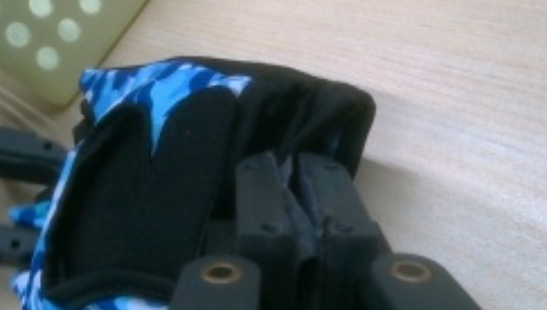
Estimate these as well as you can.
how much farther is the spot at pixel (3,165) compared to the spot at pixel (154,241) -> About 69 mm.
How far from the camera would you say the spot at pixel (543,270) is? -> Its depth is about 101 mm.
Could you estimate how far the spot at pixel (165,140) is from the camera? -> It's about 118 mm away.
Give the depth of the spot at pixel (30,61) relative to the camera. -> I'd say 196 mm.
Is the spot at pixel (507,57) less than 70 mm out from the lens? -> No
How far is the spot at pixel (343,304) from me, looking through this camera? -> Estimated at 76 mm.
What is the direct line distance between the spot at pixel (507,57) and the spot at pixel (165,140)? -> The distance is about 88 mm.
